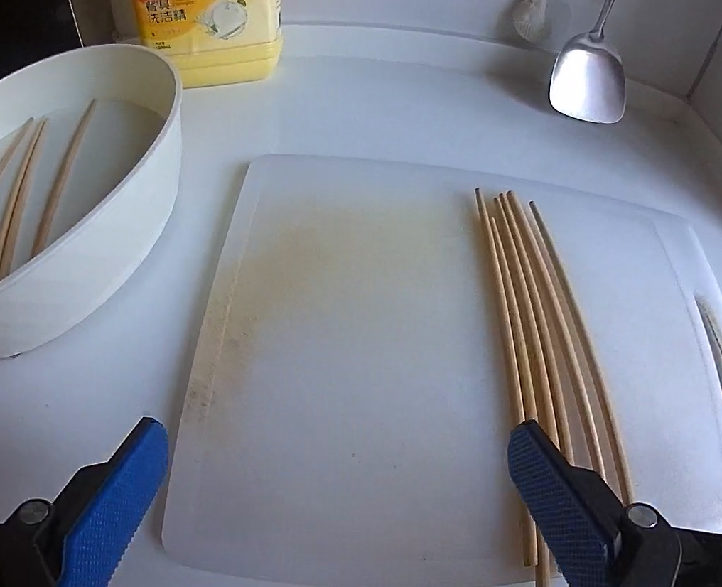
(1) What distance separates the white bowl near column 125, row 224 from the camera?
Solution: ~211 mm
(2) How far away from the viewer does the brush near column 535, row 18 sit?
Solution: ~379 mm
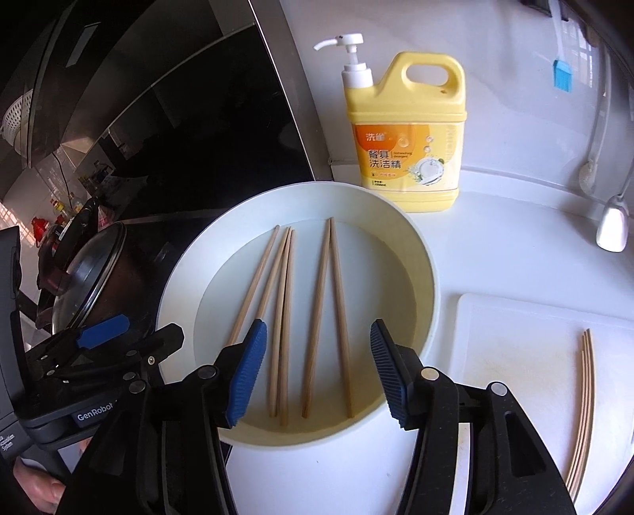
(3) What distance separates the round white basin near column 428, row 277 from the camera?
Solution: ~190 mm
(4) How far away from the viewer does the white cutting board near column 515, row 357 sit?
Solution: ~173 mm
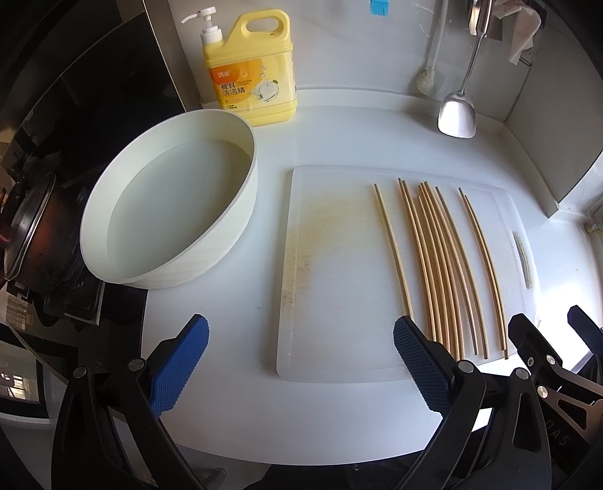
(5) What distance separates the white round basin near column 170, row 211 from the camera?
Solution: ~281 mm
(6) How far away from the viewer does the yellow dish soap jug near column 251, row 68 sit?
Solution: ~267 mm
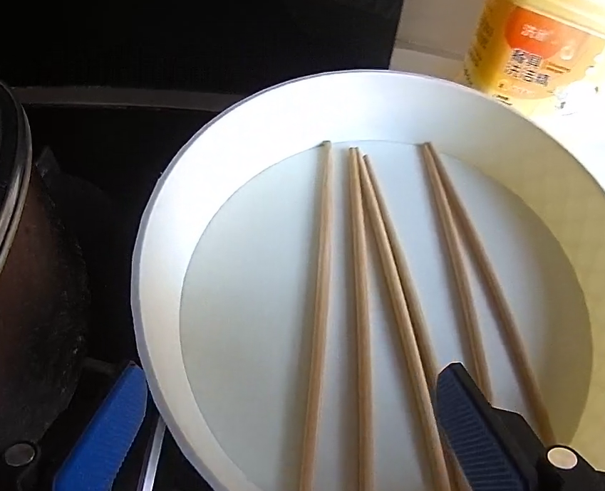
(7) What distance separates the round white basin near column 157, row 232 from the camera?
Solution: ~206 mm
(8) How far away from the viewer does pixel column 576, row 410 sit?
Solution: ~215 mm
